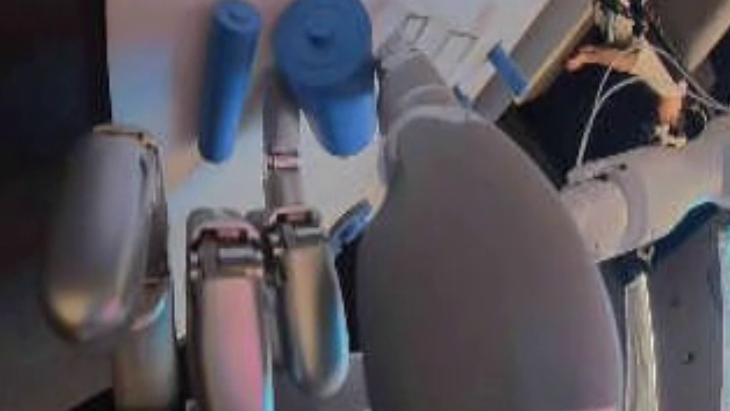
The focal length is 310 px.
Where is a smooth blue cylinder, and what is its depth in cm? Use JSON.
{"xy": [235, 26], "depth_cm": 7.9}
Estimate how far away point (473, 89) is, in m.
0.332
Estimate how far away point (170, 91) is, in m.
0.095
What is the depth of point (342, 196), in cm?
30.2
